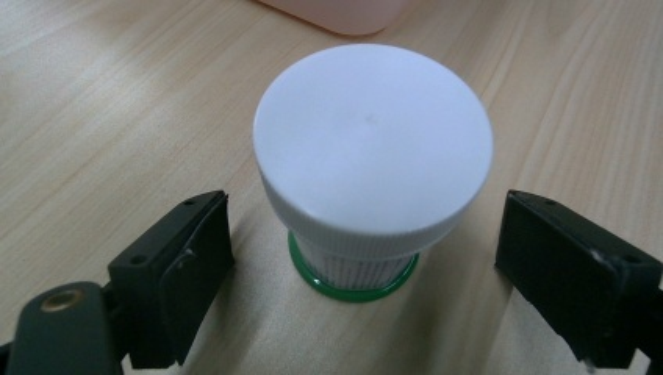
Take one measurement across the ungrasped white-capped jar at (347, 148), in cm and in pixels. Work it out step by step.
Physical size ≈ 4.0 cm
Edge pixels: (274, 82), (444, 235)
Apparent size = √((444 − 274)² + (235 − 82)²) = 229 px
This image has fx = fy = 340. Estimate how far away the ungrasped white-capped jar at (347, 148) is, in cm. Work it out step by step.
Distance from the camera = focal length × physical size ÷ apparent size = 340 × 4.0 ÷ 229 = 5.9 cm
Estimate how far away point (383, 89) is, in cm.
6.3
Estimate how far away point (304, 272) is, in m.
0.098
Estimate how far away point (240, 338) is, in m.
0.092
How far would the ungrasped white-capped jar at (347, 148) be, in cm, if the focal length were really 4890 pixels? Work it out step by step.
Distance from the camera = focal length × physical size ÷ apparent size = 4890 × 4.0 ÷ 229 = 85.4 cm
